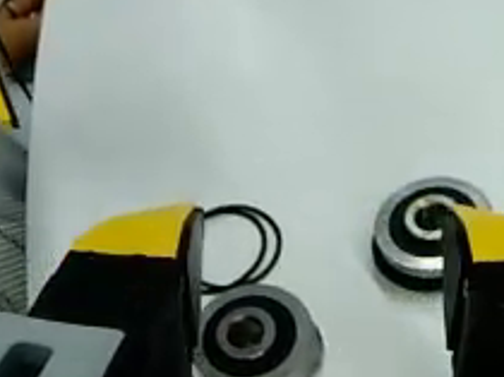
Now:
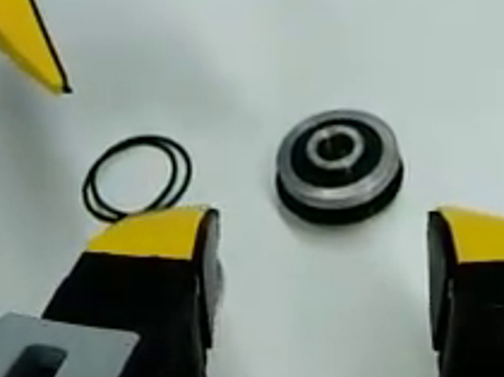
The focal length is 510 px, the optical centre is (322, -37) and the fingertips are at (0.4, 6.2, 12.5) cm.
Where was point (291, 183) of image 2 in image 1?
[388, 251]
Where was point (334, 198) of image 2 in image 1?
[433, 268]
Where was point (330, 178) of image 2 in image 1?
[426, 247]
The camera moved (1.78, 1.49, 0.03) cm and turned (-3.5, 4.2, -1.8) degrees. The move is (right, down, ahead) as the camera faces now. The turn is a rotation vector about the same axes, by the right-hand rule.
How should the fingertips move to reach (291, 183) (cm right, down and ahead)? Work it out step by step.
Match in image 1: (388, 251)
Lens distortion: too large to triangulate
Depth ≈ 15.5 cm
Right of the camera ≈ -1.0 cm
Down from the camera ≈ 7.2 cm
Offset = (right, down, depth) − fingertips = (-1.0, 7.2, 15.5) − (0.4, 6.2, 12.5) = (-1.4, 1.0, 3.0) cm
Between the fingers? no
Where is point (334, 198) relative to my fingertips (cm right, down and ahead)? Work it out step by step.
Match in image 1: (433, 268)
Lens distortion: too large to triangulate
Depth ≈ 14.7 cm
Right of the camera ≈ 0.4 cm
Down from the camera ≈ 7.3 cm
Offset = (right, down, depth) − fingertips = (0.4, 7.3, 14.7) − (0.4, 6.2, 12.5) = (0.0, 1.1, 2.2) cm
Between the fingers? no
